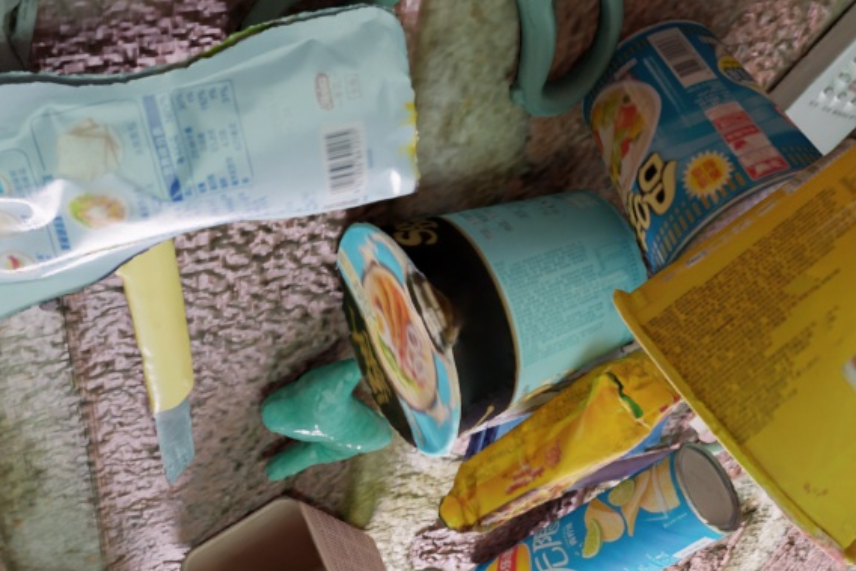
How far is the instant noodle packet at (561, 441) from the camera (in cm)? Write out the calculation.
Opposite edges: (449, 528), (662, 372)
Real span across the line of sight ≈ 13.1 cm
Span in the image = √((662 - 449)² + (528 - 372)²) = 264 px
Focal length ≈ 1380 px
Depth = focal length × real span / span in the image = 1380 × 13.1 / 264 = 68.5 cm
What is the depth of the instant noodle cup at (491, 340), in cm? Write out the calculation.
Opposite edges: (347, 322), (648, 272)
Real span across the line of sight ≈ 14.3 cm
Span in the image = √((648 - 347)² + (322 - 272)²) = 305 px
Depth = focal length × real span / span in the image = 1380 × 14.3 / 305 = 64.7 cm
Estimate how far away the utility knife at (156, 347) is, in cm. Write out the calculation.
Opposite edges: (144, 251), (191, 460)
Real span across the line of sight ≈ 9.8 cm
Span in the image = √((191 - 144)² + (460 - 251)²) = 214 px
Depth = focal length × real span / span in the image = 1380 × 9.8 / 214 = 63.2 cm
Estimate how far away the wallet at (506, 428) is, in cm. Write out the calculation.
Opposite edges: (468, 439), (665, 432)
Real span across the line of sight ≈ 11.9 cm
Span in the image = √((665 - 468)² + (439 - 432)²) = 197 px
Depth = focal length × real span / span in the image = 1380 × 11.9 / 197 = 83.4 cm
